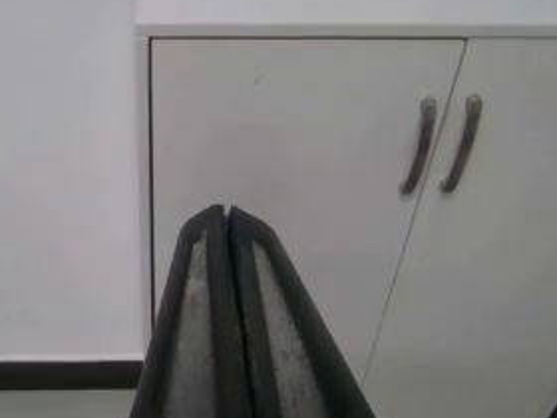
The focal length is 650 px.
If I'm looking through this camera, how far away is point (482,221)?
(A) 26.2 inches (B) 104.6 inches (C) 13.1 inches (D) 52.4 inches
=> (A)
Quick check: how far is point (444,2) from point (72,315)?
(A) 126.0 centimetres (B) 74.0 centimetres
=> (B)
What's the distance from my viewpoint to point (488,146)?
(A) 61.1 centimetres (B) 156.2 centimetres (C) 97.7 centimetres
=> (A)
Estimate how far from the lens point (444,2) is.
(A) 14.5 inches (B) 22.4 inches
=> (B)
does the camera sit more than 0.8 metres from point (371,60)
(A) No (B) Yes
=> (A)
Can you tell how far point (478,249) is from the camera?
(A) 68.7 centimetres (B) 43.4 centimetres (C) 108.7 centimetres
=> (A)
